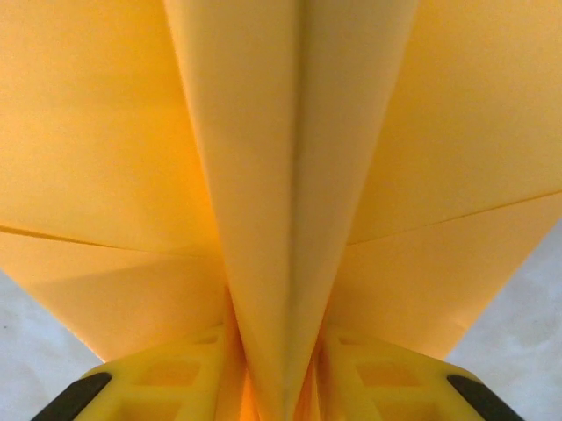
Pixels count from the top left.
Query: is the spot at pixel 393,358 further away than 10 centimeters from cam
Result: no
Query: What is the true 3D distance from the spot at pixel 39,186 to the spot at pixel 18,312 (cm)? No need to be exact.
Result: Somewhere around 4 centimeters.
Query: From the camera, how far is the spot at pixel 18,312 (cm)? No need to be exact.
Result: Somewhere near 9 centimeters.
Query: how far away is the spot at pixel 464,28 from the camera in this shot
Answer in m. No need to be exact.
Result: Estimated at 0.07 meters.
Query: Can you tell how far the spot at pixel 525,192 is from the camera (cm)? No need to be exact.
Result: The camera is 8 centimeters from the spot at pixel 525,192.
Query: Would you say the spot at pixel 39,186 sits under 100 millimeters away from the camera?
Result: yes
